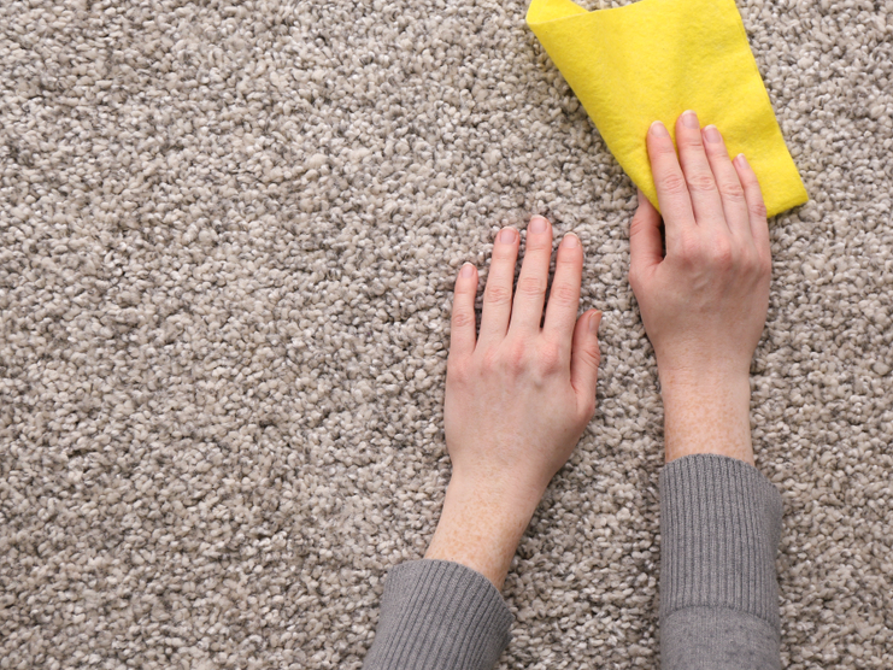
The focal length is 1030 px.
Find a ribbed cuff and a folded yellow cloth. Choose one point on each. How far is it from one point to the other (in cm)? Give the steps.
Ribbed cuff: pixel (718, 538), depth ≈ 64.8 cm
Folded yellow cloth: pixel (668, 77), depth ≈ 66.6 cm
Gap across the image ≈ 29.5 cm
Depth gap = 66.6 - 64.8 = 1.8 cm
Straight-line distance = sqrt(gap across the image^2 + depth gap^2) = sqrt(29.5^2 + 1.8^2) = 29.6 cm
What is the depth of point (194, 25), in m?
0.68
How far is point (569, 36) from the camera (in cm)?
64.9
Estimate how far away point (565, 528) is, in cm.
68.0
